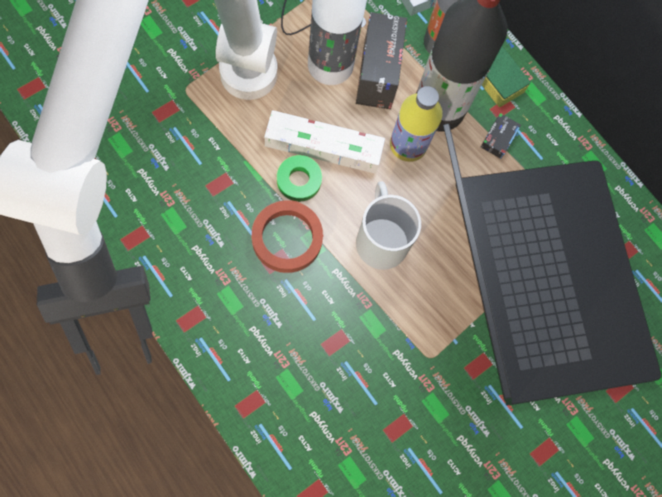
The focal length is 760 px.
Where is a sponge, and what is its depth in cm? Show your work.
Pixel: (505, 79)
Edges: (486, 90), (517, 65)
Size in pixels = sqrt((517 - 486)^2 + (90 - 65)^2) = 40 px
True size: about 6.4 cm
Depth = focal length * true size / size in pixels = 760 * 6.4 / 40 = 121.6 cm
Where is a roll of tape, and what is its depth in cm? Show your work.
Pixel: (292, 211)
Edges: (251, 236), (323, 236)
Size in pixels = 323 - 251 = 72 px
True size: about 10.6 cm
Depth = focal length * true size / size in pixels = 760 * 10.6 / 72 = 111.9 cm
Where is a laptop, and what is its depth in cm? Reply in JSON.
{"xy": [554, 281], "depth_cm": 114.9}
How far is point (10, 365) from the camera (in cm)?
168.7
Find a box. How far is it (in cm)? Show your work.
Pixel: (501, 136)
Edges: (490, 153), (510, 119)
Size in pixels = sqrt((510 - 490)^2 + (153 - 119)^2) = 39 px
True size: about 6.5 cm
Depth = focal length * true size / size in pixels = 760 * 6.5 / 39 = 126.7 cm
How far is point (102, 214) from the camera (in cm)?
114.4
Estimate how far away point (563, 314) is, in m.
1.135
